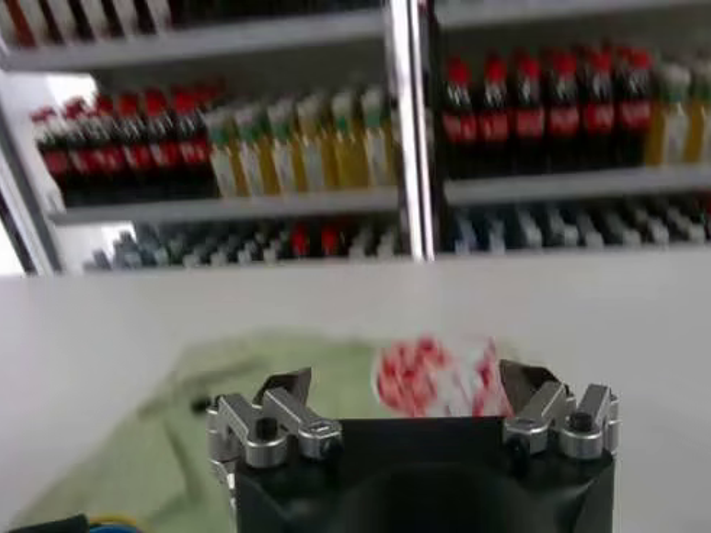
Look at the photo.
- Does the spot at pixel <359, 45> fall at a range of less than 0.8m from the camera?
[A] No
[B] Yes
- A
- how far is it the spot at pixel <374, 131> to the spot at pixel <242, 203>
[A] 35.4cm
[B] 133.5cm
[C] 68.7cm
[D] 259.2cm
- A
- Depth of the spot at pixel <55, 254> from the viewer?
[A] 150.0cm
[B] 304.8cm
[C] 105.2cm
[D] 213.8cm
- D
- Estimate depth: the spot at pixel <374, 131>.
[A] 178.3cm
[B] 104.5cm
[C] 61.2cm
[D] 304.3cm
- B
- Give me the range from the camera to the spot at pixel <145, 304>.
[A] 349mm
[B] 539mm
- B
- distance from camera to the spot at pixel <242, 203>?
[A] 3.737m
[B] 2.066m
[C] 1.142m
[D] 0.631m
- C
